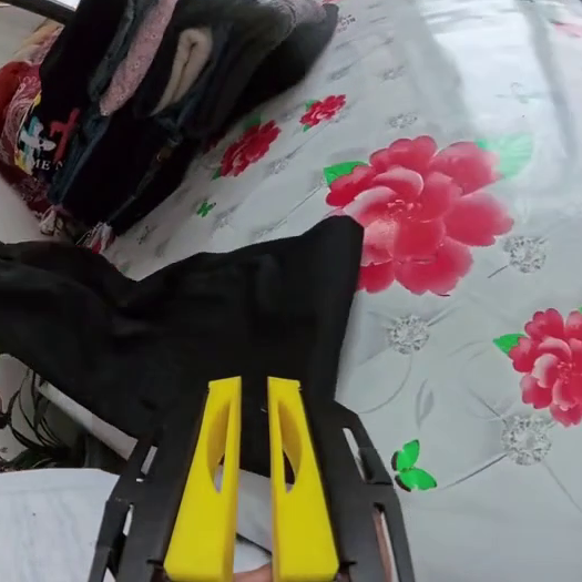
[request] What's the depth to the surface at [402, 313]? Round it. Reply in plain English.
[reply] Along the camera's viewing axis, the surface at [402, 313] is 22cm out.
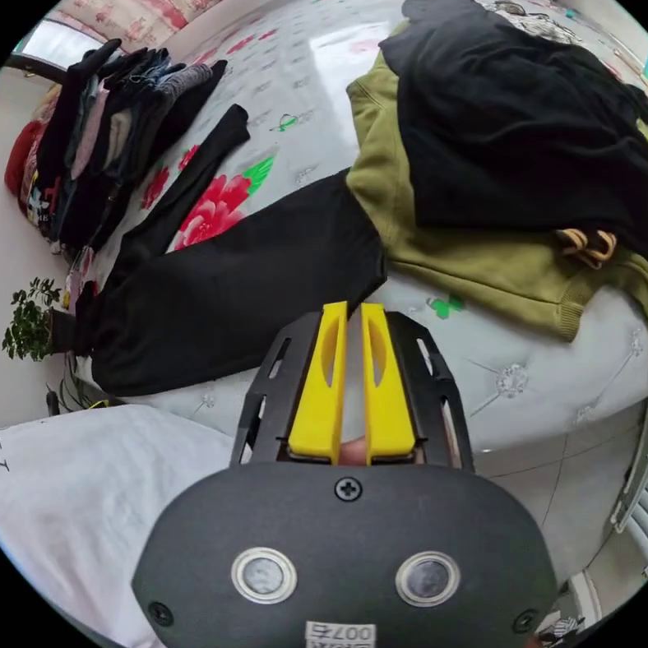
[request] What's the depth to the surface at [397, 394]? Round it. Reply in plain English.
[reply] Along the camera's viewing axis, the surface at [397, 394] is 7cm out.
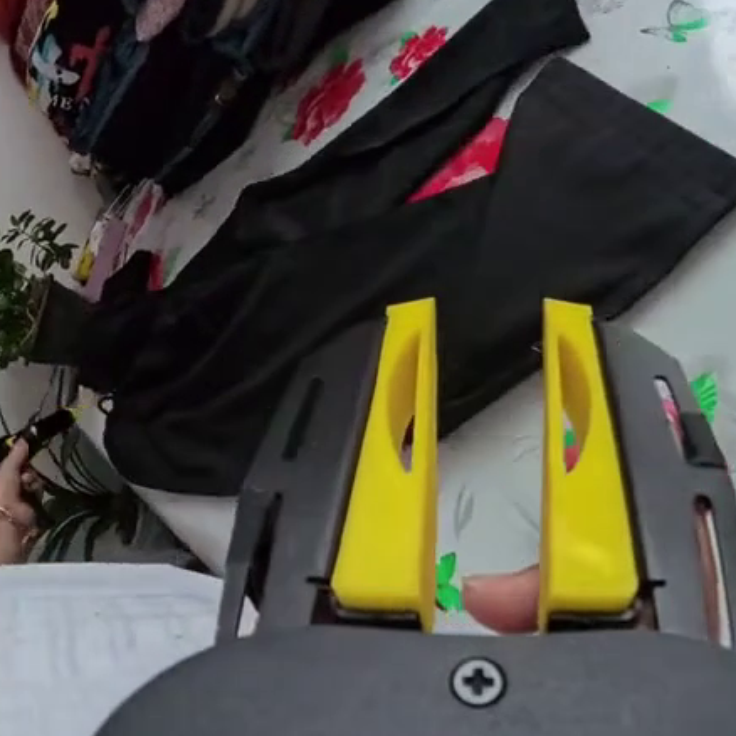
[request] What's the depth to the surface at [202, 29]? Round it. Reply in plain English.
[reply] Along the camera's viewing axis, the surface at [202, 29] is 49cm out.
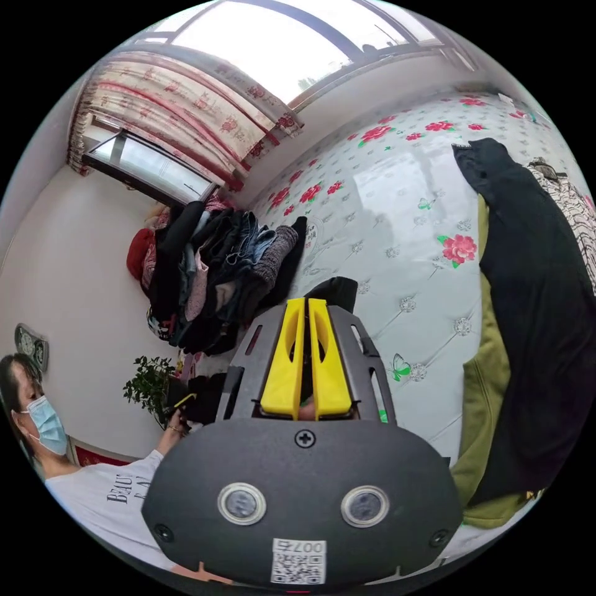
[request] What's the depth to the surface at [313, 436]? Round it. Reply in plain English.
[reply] Along the camera's viewing axis, the surface at [313, 436] is 5cm out.
